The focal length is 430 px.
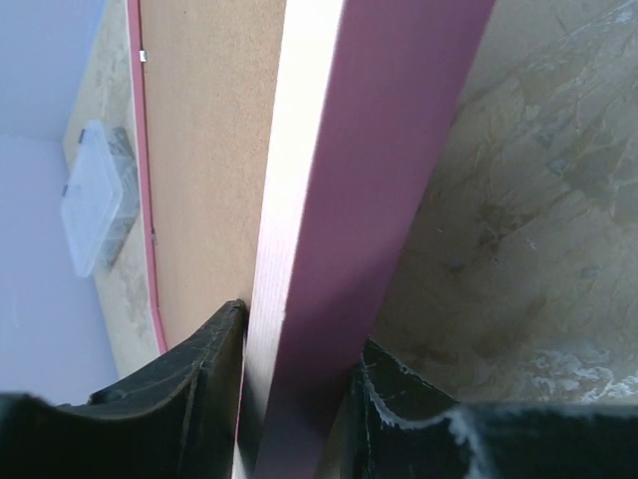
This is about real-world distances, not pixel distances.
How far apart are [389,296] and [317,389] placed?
185 mm

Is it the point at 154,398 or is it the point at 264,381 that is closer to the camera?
the point at 154,398

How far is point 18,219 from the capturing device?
2.294 feet

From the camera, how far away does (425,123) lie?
0.074 meters

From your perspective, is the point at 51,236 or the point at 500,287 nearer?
the point at 500,287

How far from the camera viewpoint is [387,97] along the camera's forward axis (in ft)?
0.229

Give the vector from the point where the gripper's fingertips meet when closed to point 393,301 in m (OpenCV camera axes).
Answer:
(0.059, 0.016, 0.137)

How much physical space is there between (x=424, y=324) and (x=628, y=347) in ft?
0.349

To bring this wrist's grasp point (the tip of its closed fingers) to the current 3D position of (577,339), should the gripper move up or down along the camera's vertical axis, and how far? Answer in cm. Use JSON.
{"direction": "down", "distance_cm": 2.3}

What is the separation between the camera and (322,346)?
0.099 meters

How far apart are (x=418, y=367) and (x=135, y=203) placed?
428 millimetres

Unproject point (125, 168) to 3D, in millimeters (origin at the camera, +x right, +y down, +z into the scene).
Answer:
(-250, -92, 548)

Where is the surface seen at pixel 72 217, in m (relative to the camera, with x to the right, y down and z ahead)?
(-0.370, -0.033, 0.634)

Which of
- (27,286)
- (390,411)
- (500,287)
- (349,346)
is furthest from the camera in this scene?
(27,286)

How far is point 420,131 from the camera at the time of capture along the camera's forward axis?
7.5cm

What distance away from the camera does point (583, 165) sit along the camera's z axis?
203 mm

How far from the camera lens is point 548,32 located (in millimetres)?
212

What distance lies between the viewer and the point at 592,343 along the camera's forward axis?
204 mm

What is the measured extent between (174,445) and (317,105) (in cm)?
5.8

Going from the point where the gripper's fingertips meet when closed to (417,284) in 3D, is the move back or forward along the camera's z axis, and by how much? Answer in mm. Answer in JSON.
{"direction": "forward", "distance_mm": 123}

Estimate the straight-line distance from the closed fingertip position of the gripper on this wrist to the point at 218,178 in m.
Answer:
0.062

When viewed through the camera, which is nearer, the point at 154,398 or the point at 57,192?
the point at 154,398

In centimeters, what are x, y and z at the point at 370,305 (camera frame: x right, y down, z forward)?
(1.2, 1.5, 9.7)

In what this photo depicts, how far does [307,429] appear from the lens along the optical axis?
0.115 metres

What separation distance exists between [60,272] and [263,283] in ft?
2.382

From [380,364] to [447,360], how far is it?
18.2 cm

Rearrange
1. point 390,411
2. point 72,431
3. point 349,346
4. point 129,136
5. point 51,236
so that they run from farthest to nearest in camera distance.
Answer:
1. point 51,236
2. point 129,136
3. point 349,346
4. point 390,411
5. point 72,431
